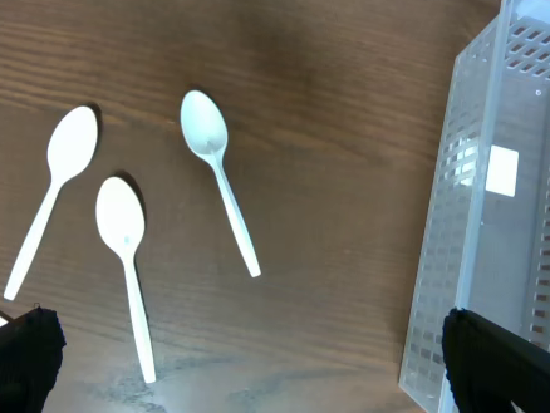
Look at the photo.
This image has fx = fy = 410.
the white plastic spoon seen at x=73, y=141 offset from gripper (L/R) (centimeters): left 14.9
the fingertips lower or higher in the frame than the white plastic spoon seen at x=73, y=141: lower
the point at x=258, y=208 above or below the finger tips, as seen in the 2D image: above
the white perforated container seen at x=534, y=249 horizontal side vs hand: right
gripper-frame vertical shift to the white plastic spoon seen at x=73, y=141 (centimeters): down 4.4
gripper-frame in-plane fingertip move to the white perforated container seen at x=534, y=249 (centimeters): right 26.5 and down 14.3
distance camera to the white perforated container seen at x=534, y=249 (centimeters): 37.4
